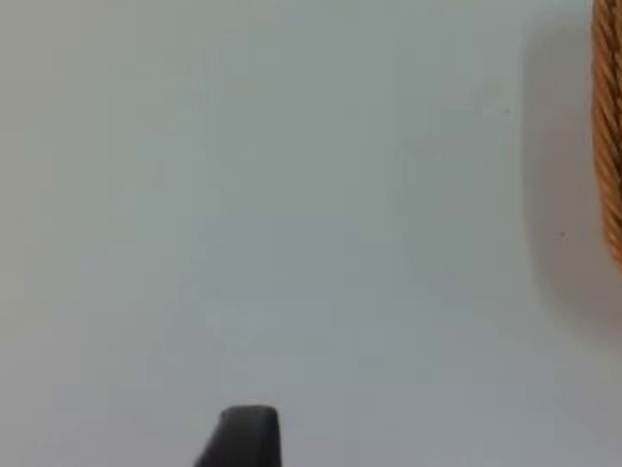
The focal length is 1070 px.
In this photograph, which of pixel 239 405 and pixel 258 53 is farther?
pixel 258 53

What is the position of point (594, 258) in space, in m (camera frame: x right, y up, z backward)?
(0.129, -0.011, -0.486)

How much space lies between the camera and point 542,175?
51.7 centimetres

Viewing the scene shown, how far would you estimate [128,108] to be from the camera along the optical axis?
54.6cm

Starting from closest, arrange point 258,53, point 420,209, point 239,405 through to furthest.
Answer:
point 239,405
point 420,209
point 258,53

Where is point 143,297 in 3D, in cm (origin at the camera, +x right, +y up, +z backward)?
(-7.4, -2.8, -47.6)

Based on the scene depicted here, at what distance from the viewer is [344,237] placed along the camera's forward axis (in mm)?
494

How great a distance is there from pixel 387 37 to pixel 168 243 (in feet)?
0.579

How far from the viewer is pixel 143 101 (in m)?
0.550

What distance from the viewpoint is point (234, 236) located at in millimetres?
495

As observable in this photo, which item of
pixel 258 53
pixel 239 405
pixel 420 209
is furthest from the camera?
pixel 258 53

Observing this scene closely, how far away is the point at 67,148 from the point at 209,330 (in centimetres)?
13.1

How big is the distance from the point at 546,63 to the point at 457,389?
0.205 m

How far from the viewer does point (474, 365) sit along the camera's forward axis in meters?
0.453

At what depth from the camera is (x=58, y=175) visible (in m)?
0.519

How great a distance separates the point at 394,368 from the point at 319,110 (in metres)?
0.154

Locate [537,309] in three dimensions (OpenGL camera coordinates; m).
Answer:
(0.099, -0.033, -0.470)

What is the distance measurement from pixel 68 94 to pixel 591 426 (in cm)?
30.5

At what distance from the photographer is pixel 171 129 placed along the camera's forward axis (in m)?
0.537

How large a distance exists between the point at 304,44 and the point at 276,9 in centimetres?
3.3

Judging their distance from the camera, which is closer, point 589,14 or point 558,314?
point 558,314

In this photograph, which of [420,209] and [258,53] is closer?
[420,209]

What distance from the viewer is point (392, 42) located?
575 millimetres
